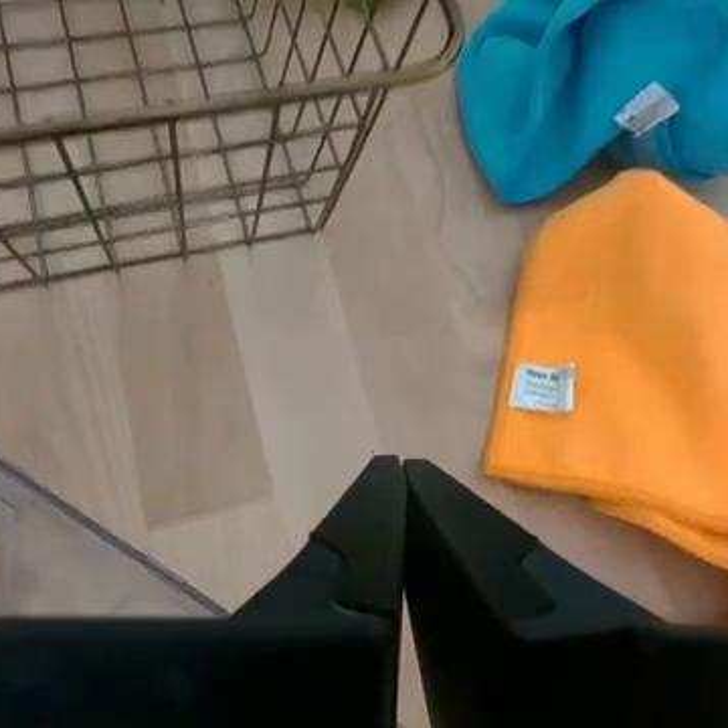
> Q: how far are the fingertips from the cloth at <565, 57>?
24.7cm.
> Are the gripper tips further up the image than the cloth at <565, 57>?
No.
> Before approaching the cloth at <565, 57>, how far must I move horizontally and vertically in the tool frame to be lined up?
Right 8.4cm and up 8.2cm.
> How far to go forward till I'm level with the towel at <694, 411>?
13.2cm.
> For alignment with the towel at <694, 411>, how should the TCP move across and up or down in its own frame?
Right 12.2cm and down 4.8cm.
